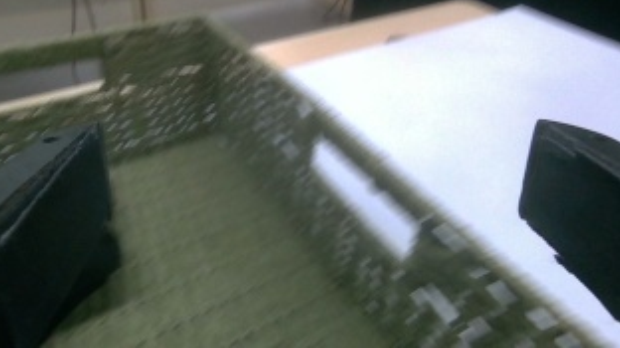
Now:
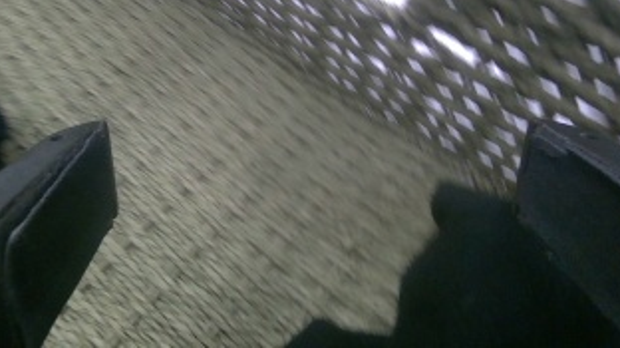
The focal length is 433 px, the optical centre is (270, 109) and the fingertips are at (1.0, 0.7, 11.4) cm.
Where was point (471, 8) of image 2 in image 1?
[446, 286]
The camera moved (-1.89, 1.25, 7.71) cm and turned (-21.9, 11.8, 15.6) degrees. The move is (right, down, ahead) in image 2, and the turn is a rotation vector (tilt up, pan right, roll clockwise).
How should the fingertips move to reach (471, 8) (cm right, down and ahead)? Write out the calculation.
Match in image 1: (446, 286)
Lens distortion: small
Corrected for the turn = (446, 286) rotated by (21.9, -11.8, -15.6) degrees = (357, 72)
Parallax in x = 357 - 471 = -114 px
Pixels from centre = 357 - 270 = 87 px
Depth = (focal length * move right - pixels from centre * move ahead) / parallax = (433 * (-1.89) - 87 * 7.71) / (-114) = (-818.37 - 670.77) / (-114) = -1489.14 / (-114) = 13.1 cm
Right of the camera = (x - centre x) * depth / focal length = (471 - 270) * 13.1 / 433 = 6.1 cm
Down from the camera = (y - centre y) * depth / focal length = (8 - 109) * 13.1 / 433 = -3.1 cm
From the fingertips = (right, down, depth) - fingertips = (6.1, -3.1, 13.1) - (1.0, 0.7, 11.4) = (5.1, -3.8, 1.7) cm
Between the fingers? no
